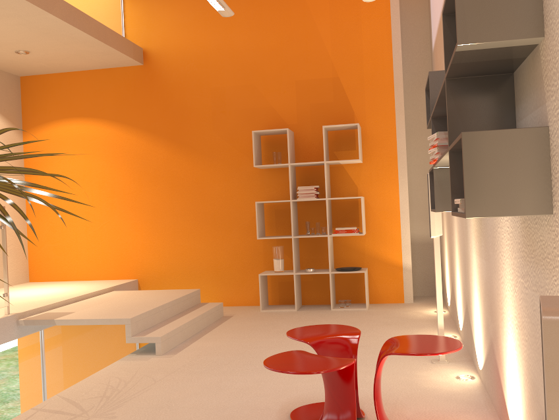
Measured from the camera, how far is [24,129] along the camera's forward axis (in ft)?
24.6

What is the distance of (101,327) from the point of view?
638 cm

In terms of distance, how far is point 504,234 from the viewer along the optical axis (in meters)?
2.54

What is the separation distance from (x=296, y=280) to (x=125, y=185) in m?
2.45

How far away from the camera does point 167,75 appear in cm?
709

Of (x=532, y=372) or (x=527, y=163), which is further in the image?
(x=532, y=372)

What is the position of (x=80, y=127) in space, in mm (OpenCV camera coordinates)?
(-2464, -1018, 7327)

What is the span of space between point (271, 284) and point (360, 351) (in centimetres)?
250

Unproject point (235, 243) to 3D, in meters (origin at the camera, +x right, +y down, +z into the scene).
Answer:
(-0.52, 0.39, 6.94)

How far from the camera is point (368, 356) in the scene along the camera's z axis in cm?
429

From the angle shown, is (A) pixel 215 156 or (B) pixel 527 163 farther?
(A) pixel 215 156

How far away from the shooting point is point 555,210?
1.69 metres

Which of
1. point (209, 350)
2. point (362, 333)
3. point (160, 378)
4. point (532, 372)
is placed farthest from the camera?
point (362, 333)

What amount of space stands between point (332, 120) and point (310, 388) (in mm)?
3768

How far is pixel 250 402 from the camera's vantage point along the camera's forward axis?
3416 millimetres

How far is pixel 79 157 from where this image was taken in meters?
7.33

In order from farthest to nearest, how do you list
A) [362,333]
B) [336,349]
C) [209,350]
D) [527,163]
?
[362,333], [209,350], [336,349], [527,163]

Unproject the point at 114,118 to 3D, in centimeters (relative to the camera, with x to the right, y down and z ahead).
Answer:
(-203, -112, 724)

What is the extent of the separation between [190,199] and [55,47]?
221 centimetres

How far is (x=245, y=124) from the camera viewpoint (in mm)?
6904

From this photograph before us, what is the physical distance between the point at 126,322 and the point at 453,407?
8.85 ft

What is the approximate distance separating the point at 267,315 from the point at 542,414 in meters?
4.36

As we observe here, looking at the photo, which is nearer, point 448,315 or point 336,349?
point 336,349
